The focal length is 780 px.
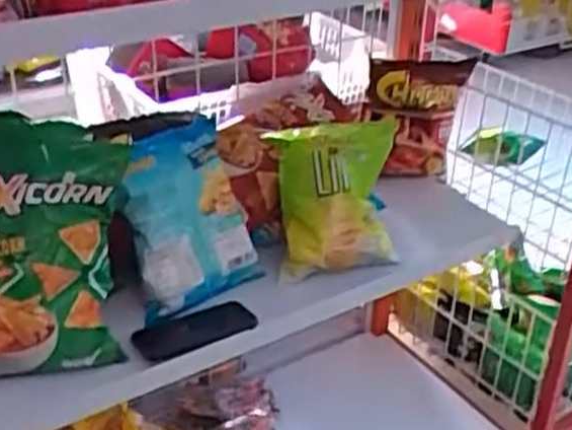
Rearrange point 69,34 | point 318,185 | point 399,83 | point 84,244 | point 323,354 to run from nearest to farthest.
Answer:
point 84,244
point 69,34
point 318,185
point 399,83
point 323,354

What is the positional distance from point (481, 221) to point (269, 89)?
37.5 centimetres

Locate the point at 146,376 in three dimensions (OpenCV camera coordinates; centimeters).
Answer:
(-15.3, 17.6, 85.4)

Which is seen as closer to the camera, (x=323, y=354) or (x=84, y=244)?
(x=84, y=244)

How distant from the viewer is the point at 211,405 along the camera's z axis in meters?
1.284

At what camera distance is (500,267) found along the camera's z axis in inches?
61.34

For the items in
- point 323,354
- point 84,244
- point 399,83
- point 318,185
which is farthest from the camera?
point 323,354

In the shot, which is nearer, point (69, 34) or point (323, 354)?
point (69, 34)

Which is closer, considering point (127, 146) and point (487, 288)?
point (127, 146)

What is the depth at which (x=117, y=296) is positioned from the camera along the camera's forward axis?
98.2cm

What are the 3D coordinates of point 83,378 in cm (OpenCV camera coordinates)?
(-22.8, 18.4, 88.1)

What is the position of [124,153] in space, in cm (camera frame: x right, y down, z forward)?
(-18.7, -7.1, 90.1)

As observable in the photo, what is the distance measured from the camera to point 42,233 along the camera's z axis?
84.5cm

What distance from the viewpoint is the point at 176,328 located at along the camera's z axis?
0.934 meters

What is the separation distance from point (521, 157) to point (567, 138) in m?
0.115

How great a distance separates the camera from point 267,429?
1.260 meters

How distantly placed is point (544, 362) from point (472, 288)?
0.795 ft

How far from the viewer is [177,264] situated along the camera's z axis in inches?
37.21

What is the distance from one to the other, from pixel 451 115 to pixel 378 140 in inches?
11.90

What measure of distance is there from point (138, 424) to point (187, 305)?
1.209 ft

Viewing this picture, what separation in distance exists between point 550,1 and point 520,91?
53.3 cm

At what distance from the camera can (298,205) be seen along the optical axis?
3.303 ft

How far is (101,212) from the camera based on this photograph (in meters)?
0.893
